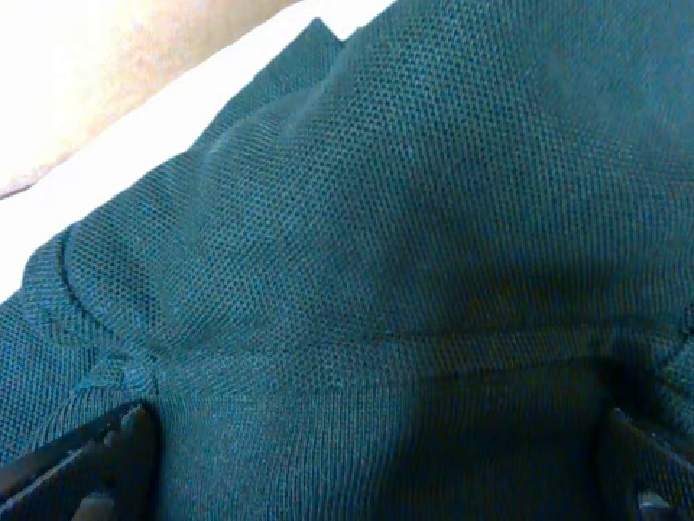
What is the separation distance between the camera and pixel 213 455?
87 mm

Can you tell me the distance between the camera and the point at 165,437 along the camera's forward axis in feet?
0.306

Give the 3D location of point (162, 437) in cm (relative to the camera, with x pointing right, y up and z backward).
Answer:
(-3.6, -3.5, -9.4)

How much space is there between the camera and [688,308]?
8.0 centimetres

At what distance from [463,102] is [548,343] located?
0.149 feet

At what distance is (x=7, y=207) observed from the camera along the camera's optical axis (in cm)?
25.4

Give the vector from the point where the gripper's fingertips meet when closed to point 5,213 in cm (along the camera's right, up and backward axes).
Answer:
(-18.4, 5.9, -16.0)

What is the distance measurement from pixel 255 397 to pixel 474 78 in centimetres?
6.5

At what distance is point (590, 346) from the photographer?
0.084 metres

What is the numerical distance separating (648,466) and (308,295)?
63 mm

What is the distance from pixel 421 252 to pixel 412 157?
16 mm

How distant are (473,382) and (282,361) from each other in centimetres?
3.4

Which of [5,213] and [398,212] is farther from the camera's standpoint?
[5,213]

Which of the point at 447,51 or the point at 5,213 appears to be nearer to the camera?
the point at 447,51

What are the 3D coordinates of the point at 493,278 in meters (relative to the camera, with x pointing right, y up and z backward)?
(0.026, -0.003, -0.080)

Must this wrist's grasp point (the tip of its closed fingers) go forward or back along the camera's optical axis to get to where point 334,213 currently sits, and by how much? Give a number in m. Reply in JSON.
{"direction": "back", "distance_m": 0.018}

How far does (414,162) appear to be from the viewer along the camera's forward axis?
0.243ft

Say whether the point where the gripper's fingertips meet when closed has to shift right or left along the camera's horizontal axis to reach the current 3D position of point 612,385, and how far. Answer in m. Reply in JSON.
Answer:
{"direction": "right", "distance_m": 0.044}

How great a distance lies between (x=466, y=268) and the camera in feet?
0.262

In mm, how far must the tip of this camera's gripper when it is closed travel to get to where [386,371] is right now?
20

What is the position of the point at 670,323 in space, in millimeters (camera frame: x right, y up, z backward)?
(58, -11, -81)

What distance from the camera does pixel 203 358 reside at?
3.53 inches

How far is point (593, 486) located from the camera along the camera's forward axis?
8.5cm

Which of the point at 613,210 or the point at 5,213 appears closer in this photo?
the point at 613,210

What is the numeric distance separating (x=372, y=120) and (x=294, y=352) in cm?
4.2
